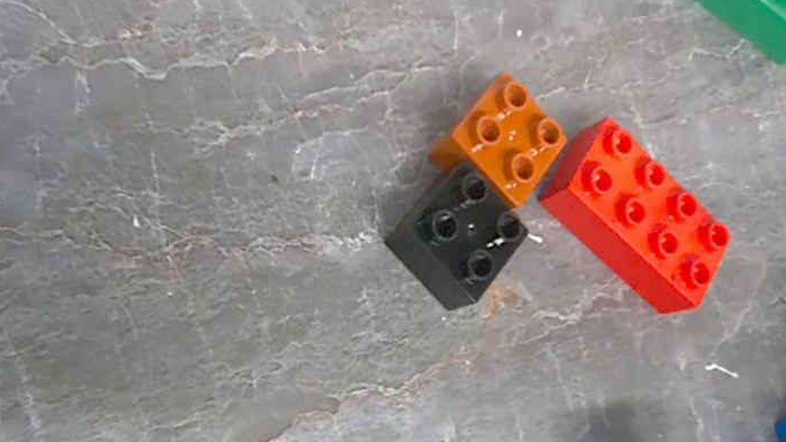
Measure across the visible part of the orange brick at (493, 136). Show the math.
Actual size ~ 3.1 cm
Edges: (468, 113), (540, 181)
Size in the image = sqrt((540 - 468)**2 + (181 - 113)**2) = 99 px
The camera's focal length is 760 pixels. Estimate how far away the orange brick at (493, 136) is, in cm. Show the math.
Distance from the camera = focal length * actual size / size in the image = 760 * 3.1 / 99 = 23.8 cm
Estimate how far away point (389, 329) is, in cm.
24.7
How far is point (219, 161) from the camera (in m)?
0.235
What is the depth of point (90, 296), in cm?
21.6
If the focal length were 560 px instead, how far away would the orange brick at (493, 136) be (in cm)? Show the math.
Distance from the camera = focal length * actual size / size in the image = 560 * 3.1 / 99 = 17.5 cm
